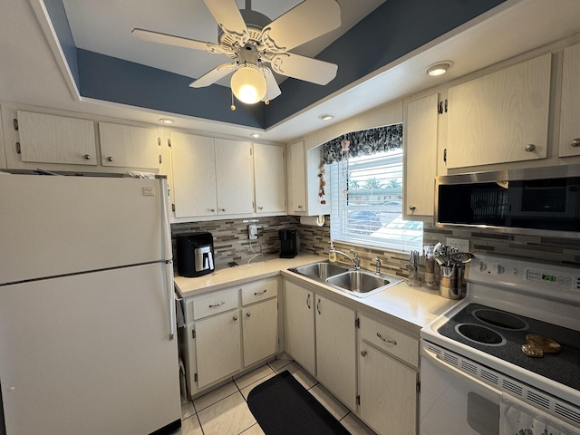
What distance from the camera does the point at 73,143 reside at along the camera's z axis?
5.29 ft

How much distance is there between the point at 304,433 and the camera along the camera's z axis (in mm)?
1545

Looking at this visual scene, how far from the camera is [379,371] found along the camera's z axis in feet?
4.55

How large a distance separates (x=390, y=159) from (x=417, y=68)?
2.66ft

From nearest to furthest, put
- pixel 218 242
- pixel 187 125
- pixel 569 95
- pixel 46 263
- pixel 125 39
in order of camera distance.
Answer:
1. pixel 569 95
2. pixel 46 263
3. pixel 125 39
4. pixel 187 125
5. pixel 218 242

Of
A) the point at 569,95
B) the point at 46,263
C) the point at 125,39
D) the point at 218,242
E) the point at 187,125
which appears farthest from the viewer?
the point at 218,242

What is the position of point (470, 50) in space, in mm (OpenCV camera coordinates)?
(811, -750, 1062)

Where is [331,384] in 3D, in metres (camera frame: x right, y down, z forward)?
(0.31, 1.24, 1.75)

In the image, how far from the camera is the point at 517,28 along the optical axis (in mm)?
928

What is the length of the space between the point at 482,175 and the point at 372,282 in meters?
1.12

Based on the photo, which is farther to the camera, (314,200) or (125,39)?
(314,200)

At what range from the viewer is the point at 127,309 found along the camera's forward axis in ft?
4.56

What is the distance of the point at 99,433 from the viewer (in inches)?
53.1

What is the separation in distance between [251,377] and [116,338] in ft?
3.88

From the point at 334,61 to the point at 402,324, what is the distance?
1649 millimetres

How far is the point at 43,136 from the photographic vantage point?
4.98ft

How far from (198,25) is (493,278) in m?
2.21

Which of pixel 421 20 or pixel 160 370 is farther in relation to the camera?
pixel 160 370

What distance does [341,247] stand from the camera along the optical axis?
2.39m

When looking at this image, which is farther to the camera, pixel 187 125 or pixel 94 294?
pixel 187 125

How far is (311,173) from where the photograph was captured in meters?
2.44

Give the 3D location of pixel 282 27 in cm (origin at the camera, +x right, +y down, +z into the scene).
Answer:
(-3, -72, 90)

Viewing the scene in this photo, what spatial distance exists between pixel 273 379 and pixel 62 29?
2650 millimetres
